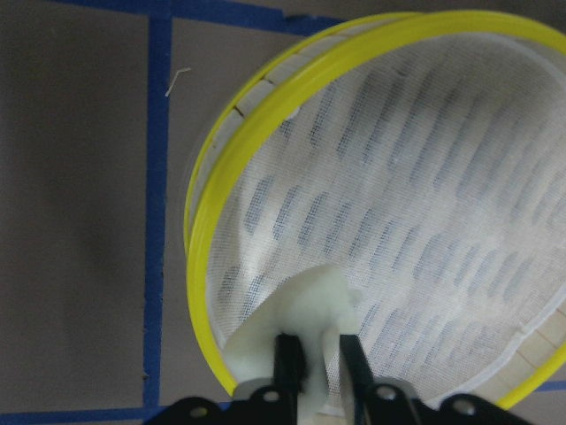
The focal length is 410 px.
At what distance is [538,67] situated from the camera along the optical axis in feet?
0.609

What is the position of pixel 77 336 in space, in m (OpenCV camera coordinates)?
(-0.119, 0.071, 0.233)

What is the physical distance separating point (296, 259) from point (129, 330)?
0.110 meters

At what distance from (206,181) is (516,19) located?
0.132 metres

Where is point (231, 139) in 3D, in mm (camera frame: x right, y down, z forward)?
(-20, -27, 150)

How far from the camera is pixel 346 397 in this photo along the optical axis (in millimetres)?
142

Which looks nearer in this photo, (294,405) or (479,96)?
(294,405)

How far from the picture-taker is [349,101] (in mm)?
183

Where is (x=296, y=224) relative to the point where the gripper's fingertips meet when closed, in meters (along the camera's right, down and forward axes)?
(-0.007, -0.052, 0.042)

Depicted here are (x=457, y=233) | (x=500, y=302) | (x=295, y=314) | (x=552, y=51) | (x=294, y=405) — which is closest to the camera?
(x=294, y=405)

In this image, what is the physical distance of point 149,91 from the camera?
191mm

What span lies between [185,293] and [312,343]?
0.110 m

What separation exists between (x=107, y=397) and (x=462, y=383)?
220 mm

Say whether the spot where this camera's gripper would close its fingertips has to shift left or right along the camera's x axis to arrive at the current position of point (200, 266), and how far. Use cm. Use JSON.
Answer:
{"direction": "left", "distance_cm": 4.7}

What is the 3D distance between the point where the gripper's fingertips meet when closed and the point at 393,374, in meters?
0.115

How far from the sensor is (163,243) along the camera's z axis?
0.725 ft

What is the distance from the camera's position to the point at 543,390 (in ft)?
1.110

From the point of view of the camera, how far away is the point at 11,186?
195mm

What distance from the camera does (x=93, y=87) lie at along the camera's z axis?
0.609 ft

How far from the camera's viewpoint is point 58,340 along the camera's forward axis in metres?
0.231

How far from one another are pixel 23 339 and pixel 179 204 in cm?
11.8

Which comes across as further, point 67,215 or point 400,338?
point 400,338

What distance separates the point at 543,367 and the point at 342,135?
17.7 cm

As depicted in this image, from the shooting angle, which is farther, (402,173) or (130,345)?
(130,345)

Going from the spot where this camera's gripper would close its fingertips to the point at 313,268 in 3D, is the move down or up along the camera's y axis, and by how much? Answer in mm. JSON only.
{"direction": "up", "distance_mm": 36}

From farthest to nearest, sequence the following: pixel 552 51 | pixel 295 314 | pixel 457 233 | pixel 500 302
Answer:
pixel 500 302 > pixel 457 233 > pixel 552 51 > pixel 295 314

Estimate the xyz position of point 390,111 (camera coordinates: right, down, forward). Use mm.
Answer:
(48, -47, 190)
